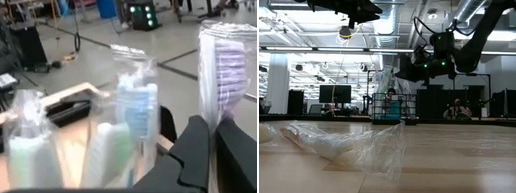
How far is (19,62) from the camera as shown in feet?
13.117

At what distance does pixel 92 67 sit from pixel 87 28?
228.5cm

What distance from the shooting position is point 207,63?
99 millimetres

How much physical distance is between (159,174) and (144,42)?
13.757 feet

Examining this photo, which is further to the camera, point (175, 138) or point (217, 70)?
point (175, 138)

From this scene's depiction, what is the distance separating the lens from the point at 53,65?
3.893 m

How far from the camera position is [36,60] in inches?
156.14

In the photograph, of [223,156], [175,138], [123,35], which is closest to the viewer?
[223,156]

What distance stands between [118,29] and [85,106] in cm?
479.4

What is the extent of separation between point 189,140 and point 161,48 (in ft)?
12.496

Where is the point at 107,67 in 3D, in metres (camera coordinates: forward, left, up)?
(3.516, 0.229, 0.346)

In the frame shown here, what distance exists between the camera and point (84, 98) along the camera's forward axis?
1.932ft

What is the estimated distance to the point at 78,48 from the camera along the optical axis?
14.755 feet

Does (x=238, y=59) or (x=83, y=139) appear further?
(x=83, y=139)

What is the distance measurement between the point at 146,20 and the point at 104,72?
1.836m

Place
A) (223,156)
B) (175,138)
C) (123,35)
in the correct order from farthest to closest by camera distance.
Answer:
(123,35) → (175,138) → (223,156)

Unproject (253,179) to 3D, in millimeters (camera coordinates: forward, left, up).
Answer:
(60, -27, -18)

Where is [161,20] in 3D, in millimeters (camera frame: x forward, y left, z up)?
(5199, -586, 1372)

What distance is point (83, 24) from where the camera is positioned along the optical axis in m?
6.077

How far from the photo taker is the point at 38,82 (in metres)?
3.502

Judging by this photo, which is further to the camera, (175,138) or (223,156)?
(175,138)

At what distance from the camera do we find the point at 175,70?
3.035m

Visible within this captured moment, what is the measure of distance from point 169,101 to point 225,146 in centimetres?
238.8
